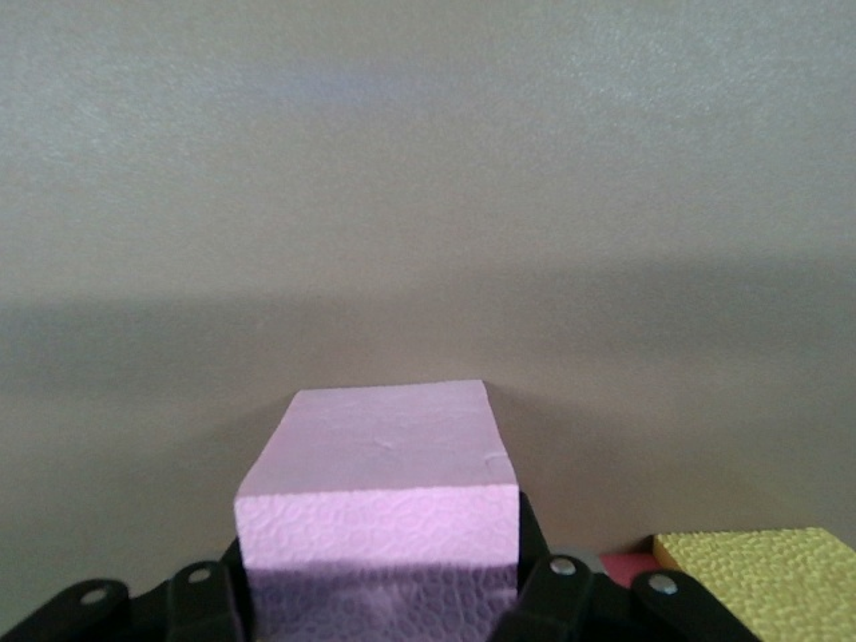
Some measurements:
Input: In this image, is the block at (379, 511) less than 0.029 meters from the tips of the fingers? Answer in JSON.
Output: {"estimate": false}
